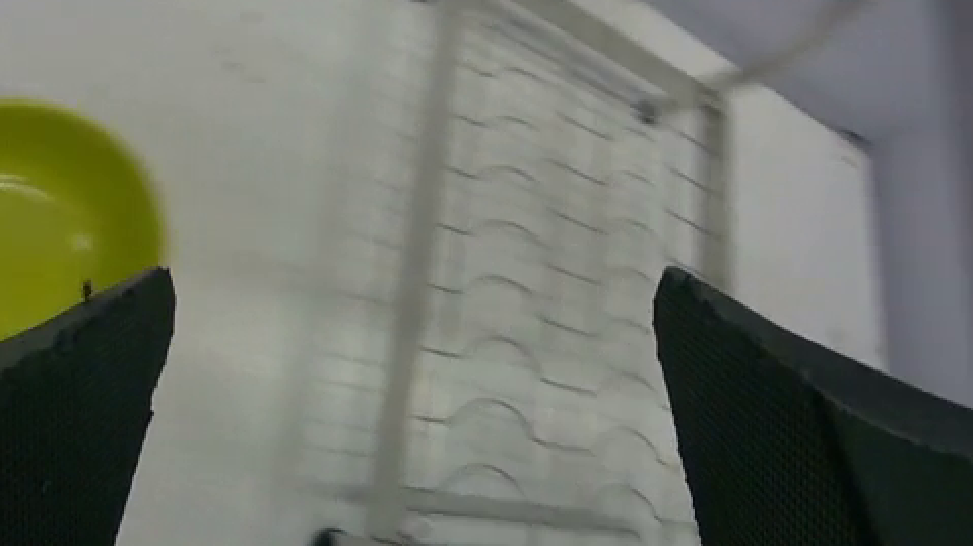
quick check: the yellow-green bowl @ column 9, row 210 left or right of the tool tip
Left.
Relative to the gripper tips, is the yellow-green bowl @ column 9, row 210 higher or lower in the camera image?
Higher.
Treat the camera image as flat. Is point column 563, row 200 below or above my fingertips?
Above.
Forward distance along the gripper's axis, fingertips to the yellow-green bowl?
14.6 centimeters.
